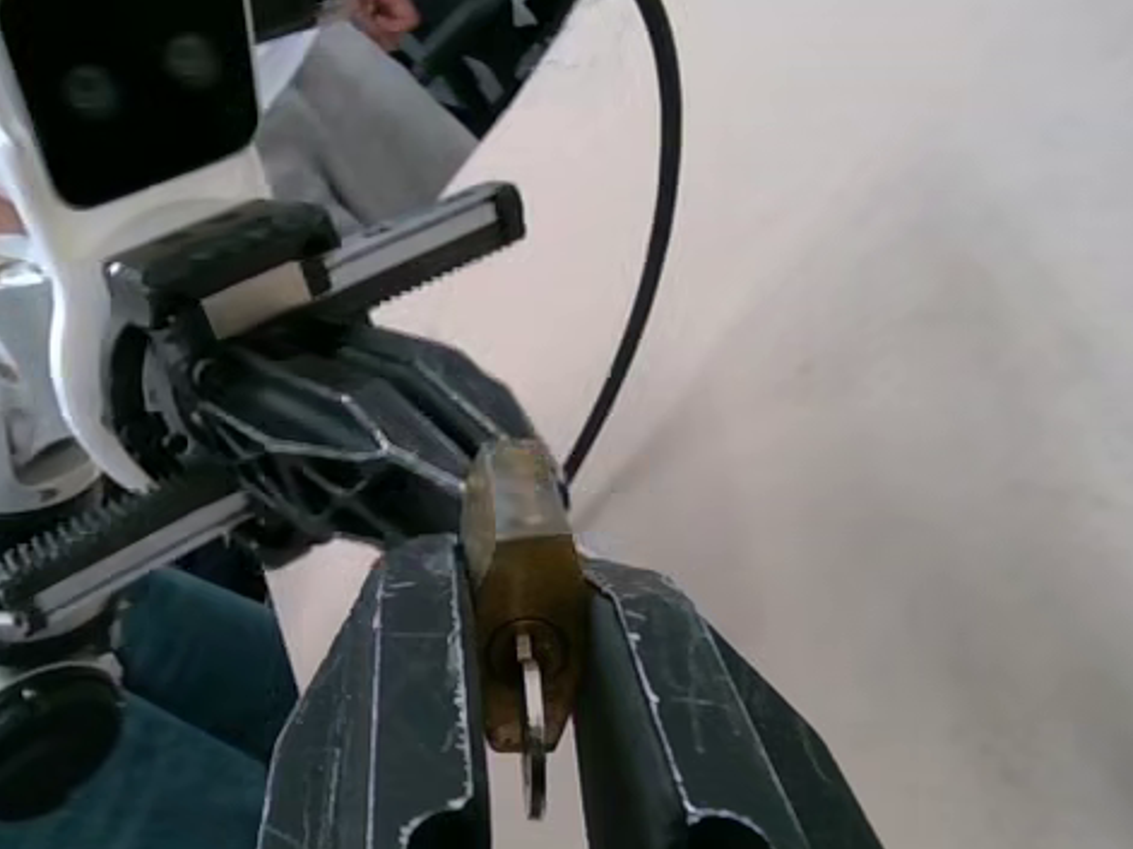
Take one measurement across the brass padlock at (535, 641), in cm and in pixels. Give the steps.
Actual span ≈ 3.4 cm
Edges: (512, 439), (548, 752)
Span in the image = √((548 - 512)² + (752 - 439)²) = 315 px
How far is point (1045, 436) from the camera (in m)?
0.203
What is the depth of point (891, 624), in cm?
21.1
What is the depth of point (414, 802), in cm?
6.1
